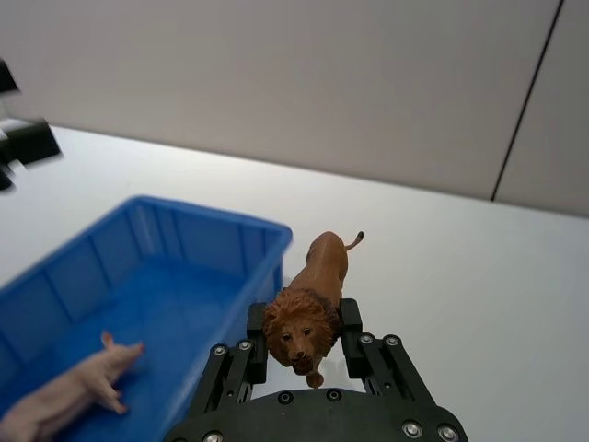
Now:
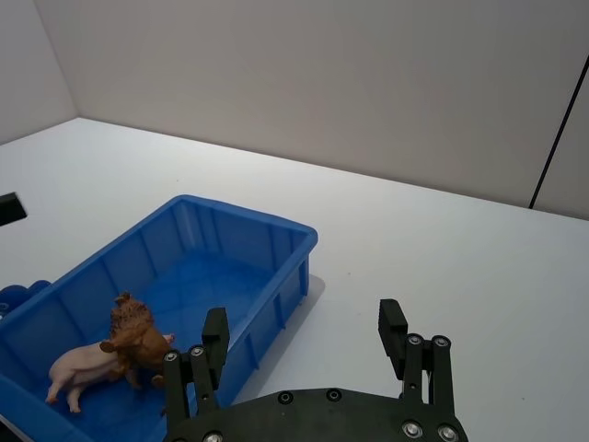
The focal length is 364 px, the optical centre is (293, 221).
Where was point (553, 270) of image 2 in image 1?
[520, 258]
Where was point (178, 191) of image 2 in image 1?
[131, 191]
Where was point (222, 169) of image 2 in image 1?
[178, 171]
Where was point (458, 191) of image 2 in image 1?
[422, 186]
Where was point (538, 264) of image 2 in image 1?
[506, 253]
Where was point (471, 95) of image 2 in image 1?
[433, 89]
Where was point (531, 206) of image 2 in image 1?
[492, 198]
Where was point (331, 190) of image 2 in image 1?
[297, 188]
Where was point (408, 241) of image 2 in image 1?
[379, 237]
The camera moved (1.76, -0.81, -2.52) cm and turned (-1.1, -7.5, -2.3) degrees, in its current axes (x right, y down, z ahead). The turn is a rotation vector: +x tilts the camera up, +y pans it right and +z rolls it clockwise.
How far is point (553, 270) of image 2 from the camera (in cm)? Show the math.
Same point in image 1: (520, 258)
Lens distortion: small
With the camera's turn undone = (520, 258) rotated by (1.1, 7.5, 2.3) degrees = (590, 265)
Parallax in x = 590 - 553 = 37 px
Pixels from centre = 590 - 293 = 297 px
Depth = (focal length · move right - pixels from centre · move ahead) / parallax = (364 · 1.76 - 297 · (-2.52)) / 37 = (640.64 - (-748.44)) / 37 = 1389.08 / 37 = 37.5 cm
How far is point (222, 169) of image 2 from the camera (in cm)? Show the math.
Same point in image 1: (178, 171)
Lens distortion: small
With the camera's turn undone = (178, 171) rotated by (1.1, 7.5, 2.3) degrees = (230, 162)
Parallax in x = 230 - 222 = 8 px, too small to triangulate
Depth ≈ 60.3 cm
